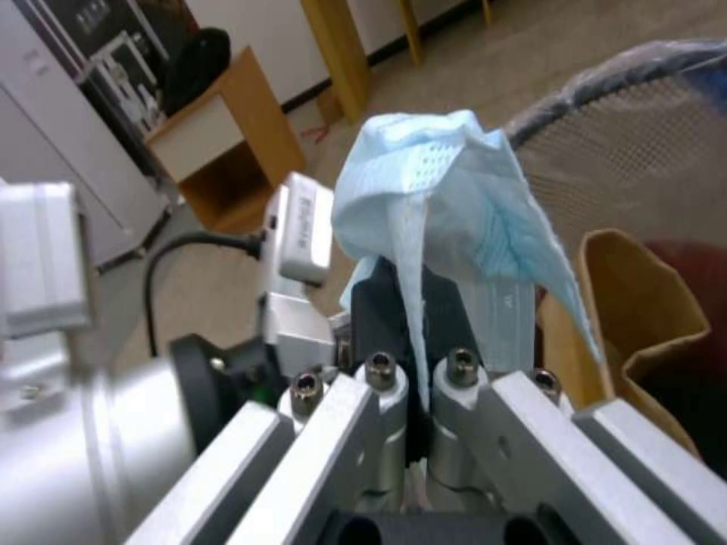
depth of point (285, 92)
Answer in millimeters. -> 2195 millimeters
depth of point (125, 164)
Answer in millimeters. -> 2214 millimeters
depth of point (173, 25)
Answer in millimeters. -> 2149 millimeters
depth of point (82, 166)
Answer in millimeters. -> 1995 millimeters
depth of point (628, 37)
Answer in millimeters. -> 987 millimeters
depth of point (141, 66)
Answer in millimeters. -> 2292 millimeters
